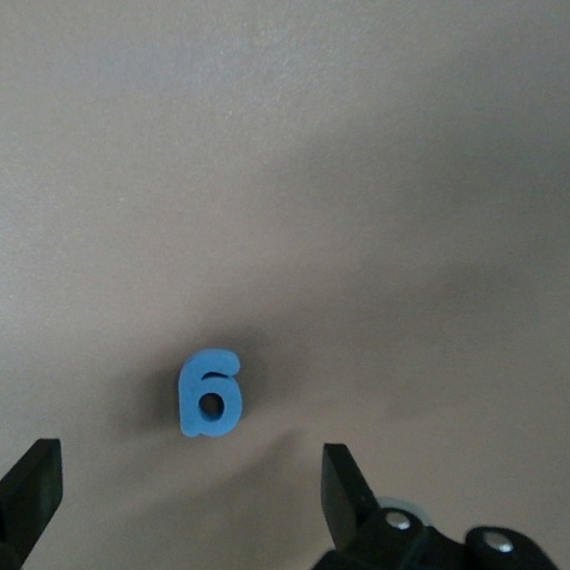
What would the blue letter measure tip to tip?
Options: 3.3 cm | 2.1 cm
3.3 cm

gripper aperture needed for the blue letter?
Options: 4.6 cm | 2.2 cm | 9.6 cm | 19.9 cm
2.2 cm

